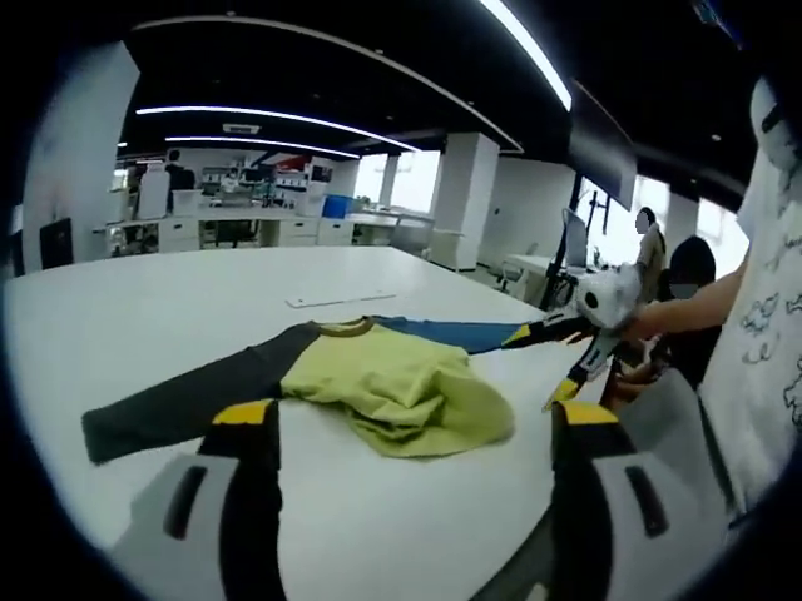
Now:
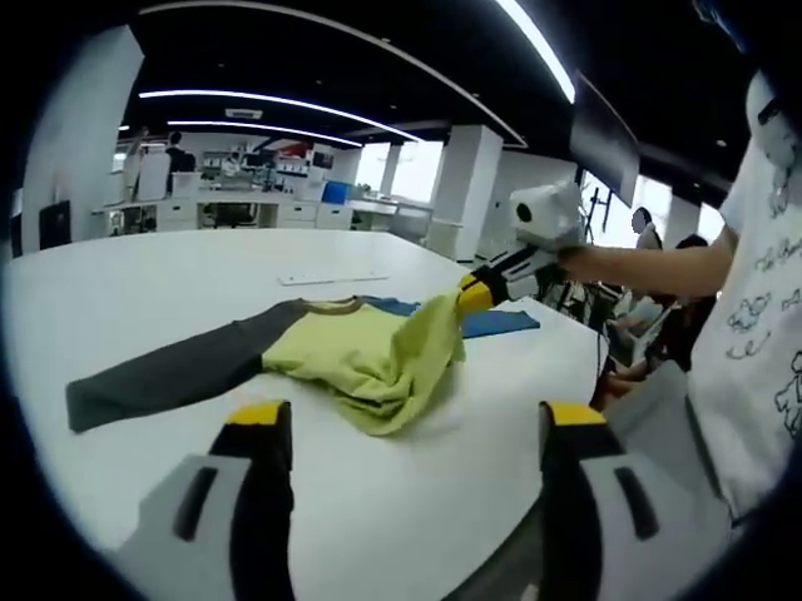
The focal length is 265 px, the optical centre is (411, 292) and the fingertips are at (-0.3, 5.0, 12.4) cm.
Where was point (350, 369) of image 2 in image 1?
[367, 392]
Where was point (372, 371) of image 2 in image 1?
[389, 393]
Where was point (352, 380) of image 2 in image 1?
[371, 402]
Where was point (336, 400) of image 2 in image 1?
[353, 423]
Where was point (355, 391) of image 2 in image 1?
[373, 413]
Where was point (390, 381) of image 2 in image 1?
[406, 403]
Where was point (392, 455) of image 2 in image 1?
[409, 475]
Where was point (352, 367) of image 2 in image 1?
[369, 390]
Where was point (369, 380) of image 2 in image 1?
[386, 402]
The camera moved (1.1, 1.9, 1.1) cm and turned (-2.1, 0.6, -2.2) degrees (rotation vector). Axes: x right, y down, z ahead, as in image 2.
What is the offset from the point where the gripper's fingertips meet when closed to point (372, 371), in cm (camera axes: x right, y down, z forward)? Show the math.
Same point in image 1: (389, 393)
Lens distortion: small
With the camera's turn undone = (389, 393) rotated by (2.1, -0.6, 2.2) degrees = (383, 381)
Parallax in x = 383 - 372 = 11 px
Pixels from centre = 383 - 411 = -28 px
Depth = (focal length * move right - pixels from centre * move ahead) / parallax = (265 * 1.1 - (-28) * 1.1) / 11 = (291.5 - (-30.8)) / 11 = 322.3 / 11 = 29.3 cm
Right of the camera ~ -4.5 cm
Down from the camera ~ 9.1 cm
Offset = (right, down, depth) - fingertips = (-4.5, 9.1, 29.3) - (-0.3, 5.0, 12.4) = (-4.2, 4.1, 16.9) cm
If I closed now, would that point be between the fingertips? no
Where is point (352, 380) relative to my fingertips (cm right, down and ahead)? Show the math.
Same point in image 1: (371, 402)
Lens distortion: small
With the camera's turn undone = (371, 402) rotated by (2.1, -0.6, 2.2) degrees = (365, 389)
Parallax in x = 365 - 352 = 13 px
Pixels from centre = 365 - 411 = -46 px
Depth = (focal length * move right - pixels from centre * move ahead) / parallax = (265 * 1.1 - (-46) * 1.1) / 13 = (291.5 - (-50.6)) / 13 = 342.1 / 13 = 26.3 cm
Right of the camera ~ -6.3 cm
Down from the camera ~ 9.2 cm
Offset = (right, down, depth) - fingertips = (-6.3, 9.2, 26.3) - (-0.3, 5.0, 12.4) = (-6.0, 4.2, 13.9) cm
If I closed now, would that point be between the fingertips? no
